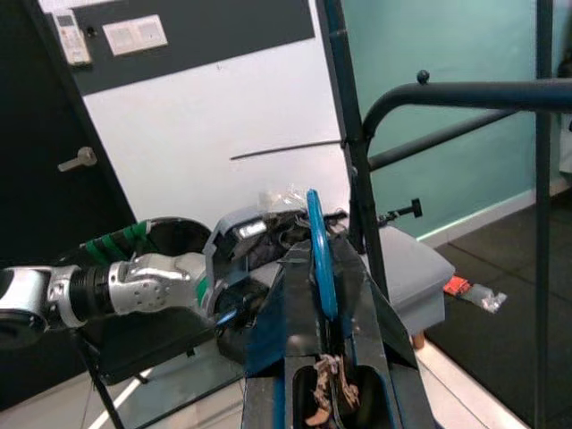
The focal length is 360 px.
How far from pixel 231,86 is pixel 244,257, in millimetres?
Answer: About 897 mm.
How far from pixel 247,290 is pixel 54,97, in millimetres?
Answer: About 1103 mm.
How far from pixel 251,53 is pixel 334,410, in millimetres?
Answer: About 1183 mm.
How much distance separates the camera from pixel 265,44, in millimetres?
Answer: Looks like 1119 mm.
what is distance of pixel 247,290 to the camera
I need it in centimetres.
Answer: Depth: 35.6 cm.
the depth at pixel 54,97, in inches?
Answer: 43.5 in or so.
